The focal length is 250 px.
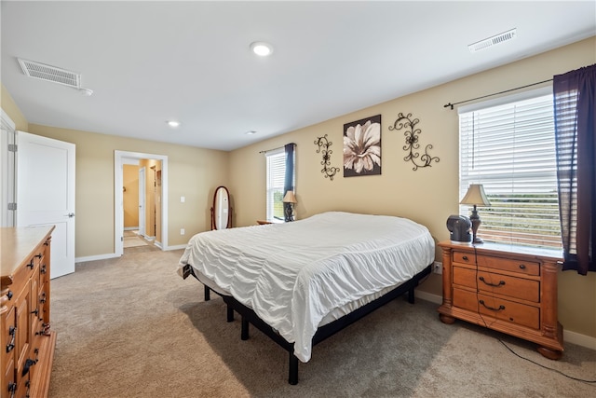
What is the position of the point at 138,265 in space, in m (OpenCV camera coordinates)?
(-2.70, 1.12, 4.15)

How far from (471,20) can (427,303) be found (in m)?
2.57

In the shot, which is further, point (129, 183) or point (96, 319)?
point (129, 183)

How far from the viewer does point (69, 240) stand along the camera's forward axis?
379cm

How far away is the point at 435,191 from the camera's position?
269 cm

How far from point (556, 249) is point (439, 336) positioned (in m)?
1.22

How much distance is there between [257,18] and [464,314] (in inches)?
112

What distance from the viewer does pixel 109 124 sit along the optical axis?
3953mm

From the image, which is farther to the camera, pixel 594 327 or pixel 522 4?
pixel 594 327

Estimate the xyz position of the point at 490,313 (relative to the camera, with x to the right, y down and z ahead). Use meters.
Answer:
(1.59, 0.95, 2.02)

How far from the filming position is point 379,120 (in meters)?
3.15

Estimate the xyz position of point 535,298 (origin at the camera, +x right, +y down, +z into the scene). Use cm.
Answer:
(177, 74, 183)

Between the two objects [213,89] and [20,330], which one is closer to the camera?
[20,330]

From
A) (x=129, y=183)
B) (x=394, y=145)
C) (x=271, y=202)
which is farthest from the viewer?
(x=129, y=183)

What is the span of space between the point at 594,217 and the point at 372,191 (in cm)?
188

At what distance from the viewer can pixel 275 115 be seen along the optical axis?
141 inches

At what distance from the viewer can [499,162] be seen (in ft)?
7.62

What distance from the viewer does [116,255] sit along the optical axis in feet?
15.4

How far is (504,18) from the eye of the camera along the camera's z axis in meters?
1.69

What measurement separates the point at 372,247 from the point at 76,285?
3742 millimetres

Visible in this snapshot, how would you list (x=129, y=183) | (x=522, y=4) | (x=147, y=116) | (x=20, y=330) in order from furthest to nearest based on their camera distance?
(x=129, y=183) > (x=147, y=116) > (x=522, y=4) > (x=20, y=330)

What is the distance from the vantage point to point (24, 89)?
2662 millimetres

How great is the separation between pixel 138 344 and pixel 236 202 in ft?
13.8
